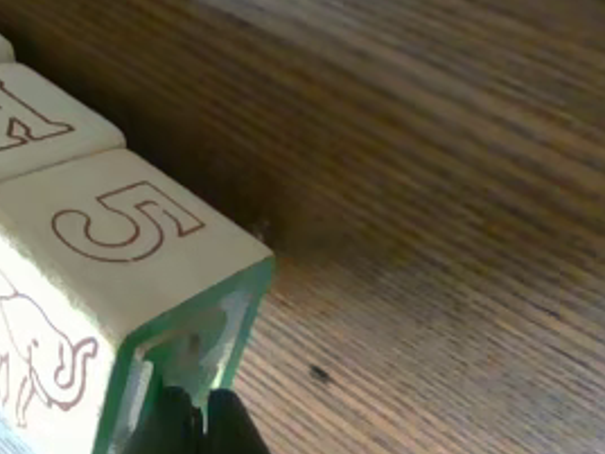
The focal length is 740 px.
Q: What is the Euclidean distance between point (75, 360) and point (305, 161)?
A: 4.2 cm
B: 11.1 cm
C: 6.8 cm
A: A
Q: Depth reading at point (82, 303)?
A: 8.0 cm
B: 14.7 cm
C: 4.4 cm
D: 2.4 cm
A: A
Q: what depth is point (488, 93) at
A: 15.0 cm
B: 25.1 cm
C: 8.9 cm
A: C
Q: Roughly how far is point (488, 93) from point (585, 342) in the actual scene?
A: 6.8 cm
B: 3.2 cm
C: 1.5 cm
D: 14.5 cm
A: B
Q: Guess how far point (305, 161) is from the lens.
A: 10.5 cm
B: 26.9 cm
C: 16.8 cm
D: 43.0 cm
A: A
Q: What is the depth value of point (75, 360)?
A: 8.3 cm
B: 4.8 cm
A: A
